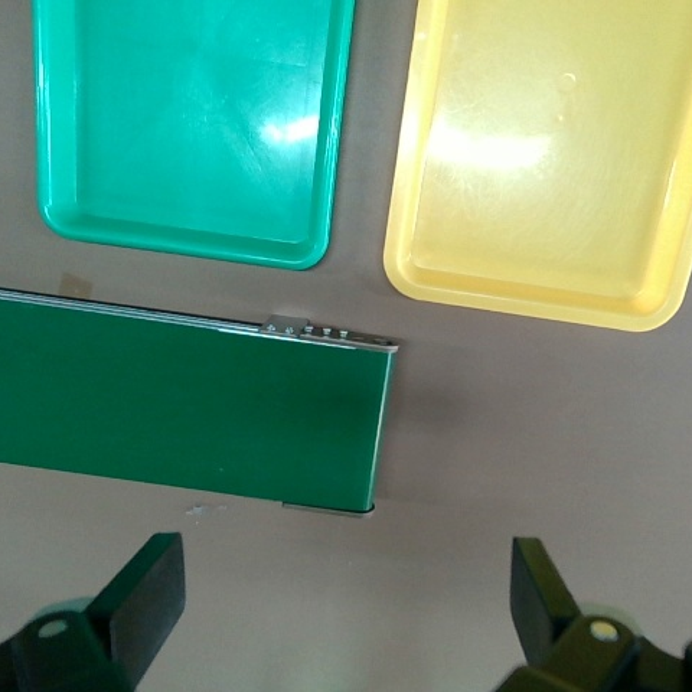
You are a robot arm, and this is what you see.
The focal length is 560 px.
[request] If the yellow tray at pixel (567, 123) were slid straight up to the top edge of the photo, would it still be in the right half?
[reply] Yes.
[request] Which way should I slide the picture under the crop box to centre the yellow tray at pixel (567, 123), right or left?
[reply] Left.
